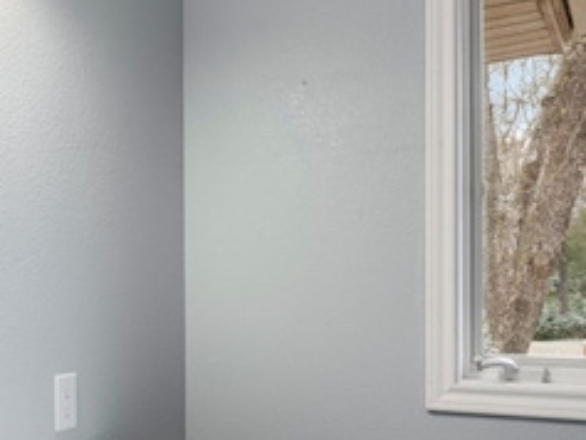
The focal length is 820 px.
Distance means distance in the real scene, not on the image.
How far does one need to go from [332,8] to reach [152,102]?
1.54 feet

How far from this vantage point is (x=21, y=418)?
1.46 metres

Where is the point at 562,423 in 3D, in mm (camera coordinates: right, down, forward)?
(534, 420, 1765)

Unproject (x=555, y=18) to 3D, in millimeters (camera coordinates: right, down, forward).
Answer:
(553, -434, 1970)

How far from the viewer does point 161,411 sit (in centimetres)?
194

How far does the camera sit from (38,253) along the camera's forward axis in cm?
152

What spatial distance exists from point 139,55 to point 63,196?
1.53 ft

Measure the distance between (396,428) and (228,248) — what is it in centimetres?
58

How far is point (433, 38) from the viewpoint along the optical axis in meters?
1.88

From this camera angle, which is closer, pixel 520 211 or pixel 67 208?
pixel 67 208

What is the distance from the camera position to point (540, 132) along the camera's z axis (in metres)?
1.95

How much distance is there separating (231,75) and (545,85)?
2.33 ft

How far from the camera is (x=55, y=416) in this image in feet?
5.09

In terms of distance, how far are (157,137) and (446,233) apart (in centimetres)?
70

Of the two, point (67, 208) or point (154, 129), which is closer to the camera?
point (67, 208)

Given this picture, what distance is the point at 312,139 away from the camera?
6.48ft

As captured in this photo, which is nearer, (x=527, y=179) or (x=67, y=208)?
(x=67, y=208)

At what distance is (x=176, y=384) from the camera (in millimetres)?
2015

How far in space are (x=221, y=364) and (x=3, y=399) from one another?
2.29 feet

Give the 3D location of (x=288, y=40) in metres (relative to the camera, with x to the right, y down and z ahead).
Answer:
(-0.02, -0.42, 2.01)

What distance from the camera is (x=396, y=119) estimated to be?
6.25 feet
